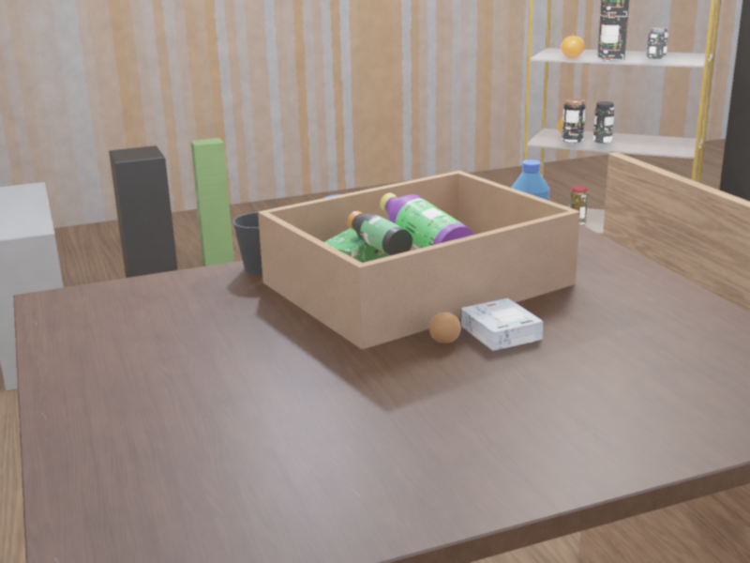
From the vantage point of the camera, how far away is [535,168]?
1556 mm

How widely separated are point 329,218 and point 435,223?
0.788 ft

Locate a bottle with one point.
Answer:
(423, 220)

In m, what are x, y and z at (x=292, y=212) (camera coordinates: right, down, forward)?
(-0.131, -0.110, 1.463)

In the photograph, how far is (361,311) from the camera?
4.037 feet

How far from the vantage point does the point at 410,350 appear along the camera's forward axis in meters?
1.245

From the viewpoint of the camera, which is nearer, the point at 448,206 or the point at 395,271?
the point at 395,271

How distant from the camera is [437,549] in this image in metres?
0.860

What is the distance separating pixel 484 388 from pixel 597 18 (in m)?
4.620

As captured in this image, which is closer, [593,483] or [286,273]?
[593,483]

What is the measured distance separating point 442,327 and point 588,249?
0.471 metres

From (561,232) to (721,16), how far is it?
4.863 m

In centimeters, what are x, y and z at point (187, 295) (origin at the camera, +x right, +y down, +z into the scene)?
(-29.5, 2.1, 144.4)

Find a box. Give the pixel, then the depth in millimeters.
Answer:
[501,324], 1249 millimeters

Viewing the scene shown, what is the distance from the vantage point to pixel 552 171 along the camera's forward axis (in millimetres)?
5316

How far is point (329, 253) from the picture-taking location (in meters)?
1.269

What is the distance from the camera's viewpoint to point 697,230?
158.8cm

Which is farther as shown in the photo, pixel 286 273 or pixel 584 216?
pixel 584 216

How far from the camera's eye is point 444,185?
1.617m
